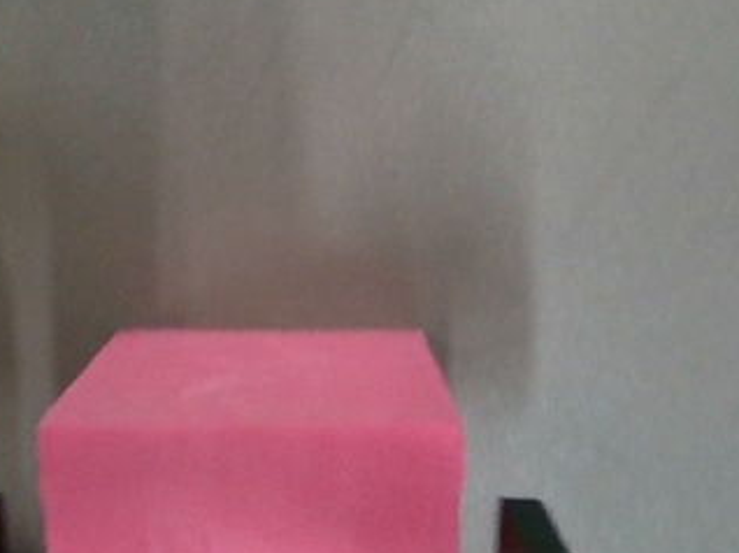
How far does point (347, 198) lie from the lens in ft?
0.587

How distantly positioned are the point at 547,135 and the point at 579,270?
0.028 m

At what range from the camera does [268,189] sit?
7.00 inches

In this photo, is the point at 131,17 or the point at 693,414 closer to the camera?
the point at 131,17

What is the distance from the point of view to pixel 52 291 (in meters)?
0.179

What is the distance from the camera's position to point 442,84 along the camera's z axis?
17.7cm

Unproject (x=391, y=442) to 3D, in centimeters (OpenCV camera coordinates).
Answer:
(0.3, 2.2, 12.3)

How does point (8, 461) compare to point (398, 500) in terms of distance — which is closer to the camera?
point (398, 500)

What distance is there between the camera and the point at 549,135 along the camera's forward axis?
0.180 meters

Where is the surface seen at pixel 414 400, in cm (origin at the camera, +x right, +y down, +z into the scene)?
(0.6, 1.8, 13.5)

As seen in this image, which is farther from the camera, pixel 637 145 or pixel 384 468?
pixel 637 145

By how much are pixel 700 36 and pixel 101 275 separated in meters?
0.128

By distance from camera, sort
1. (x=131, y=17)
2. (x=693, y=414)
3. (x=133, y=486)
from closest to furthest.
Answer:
(x=133, y=486)
(x=131, y=17)
(x=693, y=414)

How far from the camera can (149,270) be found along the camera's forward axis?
179 mm

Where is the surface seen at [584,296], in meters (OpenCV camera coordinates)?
(0.043, 0.004, 0.185)

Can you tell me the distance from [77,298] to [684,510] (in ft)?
0.434

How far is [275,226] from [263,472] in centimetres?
6.7

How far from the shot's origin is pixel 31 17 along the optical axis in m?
0.170

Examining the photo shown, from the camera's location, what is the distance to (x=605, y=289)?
185 millimetres

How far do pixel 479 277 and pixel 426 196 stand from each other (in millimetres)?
20

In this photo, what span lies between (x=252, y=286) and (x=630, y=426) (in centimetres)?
8.3

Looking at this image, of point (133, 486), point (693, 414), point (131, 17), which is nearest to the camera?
point (133, 486)

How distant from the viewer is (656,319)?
0.187 m
